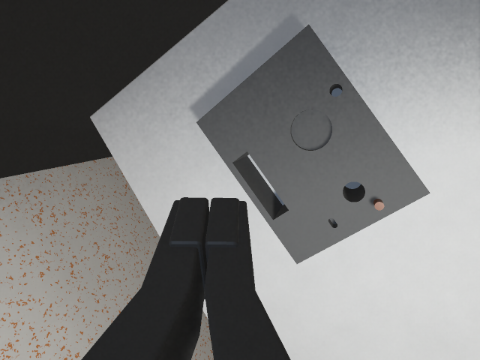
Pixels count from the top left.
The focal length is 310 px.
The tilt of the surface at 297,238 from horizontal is 0°.
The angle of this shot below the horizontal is 68°.
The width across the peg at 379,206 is 1 centimetre.
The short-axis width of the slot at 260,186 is 2 centimetres.
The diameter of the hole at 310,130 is 4 centimetres.
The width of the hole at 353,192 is 2 centimetres.
